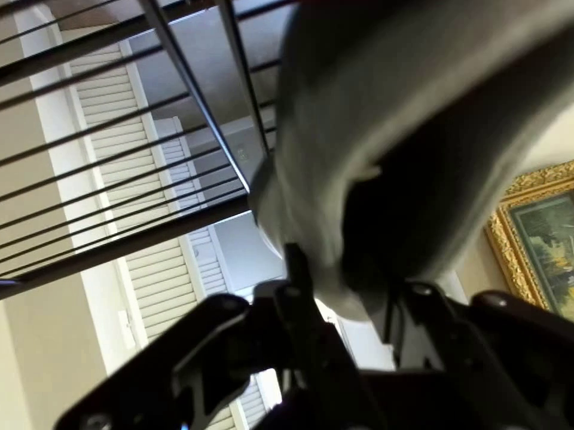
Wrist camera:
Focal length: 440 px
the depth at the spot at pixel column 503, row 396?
8.0 centimetres

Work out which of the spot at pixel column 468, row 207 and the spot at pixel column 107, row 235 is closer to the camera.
the spot at pixel column 468, row 207

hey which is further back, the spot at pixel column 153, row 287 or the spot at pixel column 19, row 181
the spot at pixel column 153, row 287

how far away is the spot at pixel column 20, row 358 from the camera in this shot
104.3 centimetres

